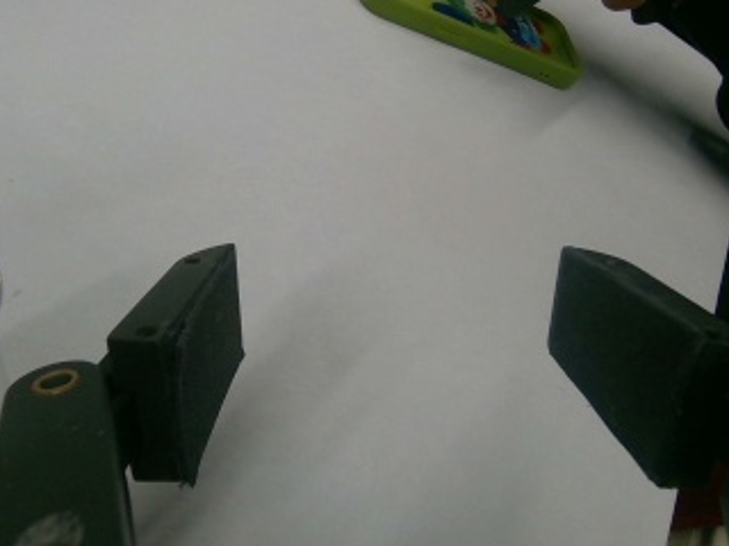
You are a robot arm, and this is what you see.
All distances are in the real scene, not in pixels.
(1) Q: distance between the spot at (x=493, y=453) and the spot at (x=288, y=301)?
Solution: 7.9 cm.
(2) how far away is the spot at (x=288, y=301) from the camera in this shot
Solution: 15.5 cm.
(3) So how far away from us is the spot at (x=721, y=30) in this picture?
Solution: 34.3 cm.
